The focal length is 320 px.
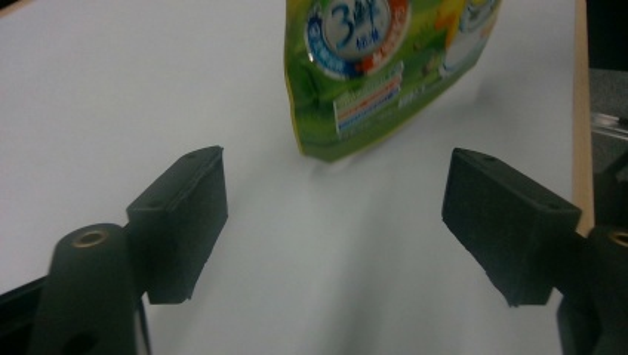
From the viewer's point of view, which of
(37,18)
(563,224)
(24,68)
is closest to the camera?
(563,224)

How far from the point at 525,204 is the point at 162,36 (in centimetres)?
31.7

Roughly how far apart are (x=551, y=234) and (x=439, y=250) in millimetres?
94

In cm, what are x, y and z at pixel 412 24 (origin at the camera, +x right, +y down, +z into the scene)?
(4.2, -6.6, 13.8)

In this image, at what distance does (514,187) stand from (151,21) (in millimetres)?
346

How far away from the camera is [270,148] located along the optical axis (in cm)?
20.3

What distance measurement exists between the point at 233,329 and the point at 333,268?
0.173 feet

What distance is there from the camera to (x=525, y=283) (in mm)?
73

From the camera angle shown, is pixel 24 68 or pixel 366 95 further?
pixel 24 68

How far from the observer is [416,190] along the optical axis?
0.181 metres

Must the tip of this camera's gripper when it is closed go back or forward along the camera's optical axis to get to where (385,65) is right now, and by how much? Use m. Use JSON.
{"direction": "forward", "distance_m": 0.038}

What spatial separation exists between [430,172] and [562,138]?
0.090 m

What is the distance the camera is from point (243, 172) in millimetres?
193

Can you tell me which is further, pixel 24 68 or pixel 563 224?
pixel 24 68

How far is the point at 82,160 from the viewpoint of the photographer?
204mm

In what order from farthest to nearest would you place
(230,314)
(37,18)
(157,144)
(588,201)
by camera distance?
(37,18) > (157,144) > (588,201) > (230,314)

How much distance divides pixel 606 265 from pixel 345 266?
10.7 cm

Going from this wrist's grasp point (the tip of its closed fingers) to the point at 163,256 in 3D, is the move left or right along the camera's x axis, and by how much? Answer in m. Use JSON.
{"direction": "left", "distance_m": 0.039}

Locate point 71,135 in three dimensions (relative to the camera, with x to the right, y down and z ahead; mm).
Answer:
(-166, -29, 219)

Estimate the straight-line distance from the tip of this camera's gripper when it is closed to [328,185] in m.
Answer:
0.078

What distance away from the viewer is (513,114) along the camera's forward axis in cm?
21.3

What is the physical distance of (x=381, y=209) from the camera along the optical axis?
17.5cm

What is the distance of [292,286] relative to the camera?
0.498 ft

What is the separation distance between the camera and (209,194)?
91 mm

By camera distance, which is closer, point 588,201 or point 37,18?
point 588,201

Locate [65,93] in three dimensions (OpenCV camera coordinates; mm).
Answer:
(-192, -65, 247)

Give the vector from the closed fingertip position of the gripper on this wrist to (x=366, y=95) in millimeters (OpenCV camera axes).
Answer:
(20, -34, 44)
